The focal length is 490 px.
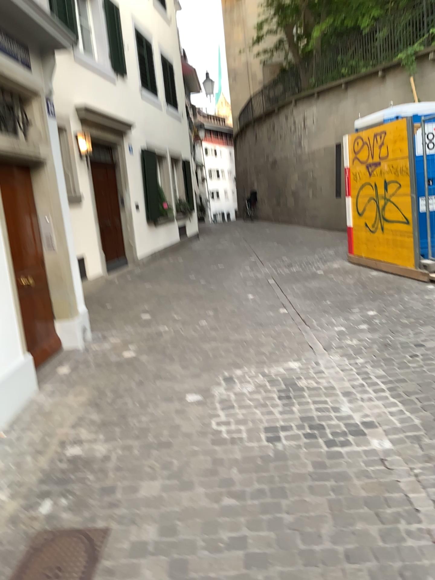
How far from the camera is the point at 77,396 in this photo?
145 inches

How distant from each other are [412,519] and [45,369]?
10.4 feet

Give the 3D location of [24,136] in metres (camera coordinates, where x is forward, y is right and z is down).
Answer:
(4.20, -1.67, -1.32)

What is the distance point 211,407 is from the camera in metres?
3.36

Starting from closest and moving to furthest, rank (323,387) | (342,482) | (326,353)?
(342,482) → (323,387) → (326,353)

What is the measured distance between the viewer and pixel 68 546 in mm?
2146

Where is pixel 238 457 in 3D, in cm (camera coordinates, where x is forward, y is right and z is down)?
(271, 11, 95)

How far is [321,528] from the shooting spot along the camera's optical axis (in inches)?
84.1

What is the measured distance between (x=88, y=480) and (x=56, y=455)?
37 cm

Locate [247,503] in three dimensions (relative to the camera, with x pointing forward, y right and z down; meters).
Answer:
(2.33, 0.14, 1.03)

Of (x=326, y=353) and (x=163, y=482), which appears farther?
(x=326, y=353)

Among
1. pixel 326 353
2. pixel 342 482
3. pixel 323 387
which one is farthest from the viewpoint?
pixel 326 353

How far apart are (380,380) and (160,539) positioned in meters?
2.08

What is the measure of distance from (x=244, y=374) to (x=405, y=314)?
6.78ft

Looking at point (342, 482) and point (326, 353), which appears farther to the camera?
point (326, 353)

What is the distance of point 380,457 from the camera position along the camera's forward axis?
261 cm

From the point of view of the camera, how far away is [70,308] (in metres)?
4.94

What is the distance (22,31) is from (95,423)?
3.36m

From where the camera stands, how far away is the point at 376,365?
3857mm

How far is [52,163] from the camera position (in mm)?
4590

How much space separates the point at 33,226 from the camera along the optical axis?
4477 millimetres

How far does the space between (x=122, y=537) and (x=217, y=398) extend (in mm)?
1423
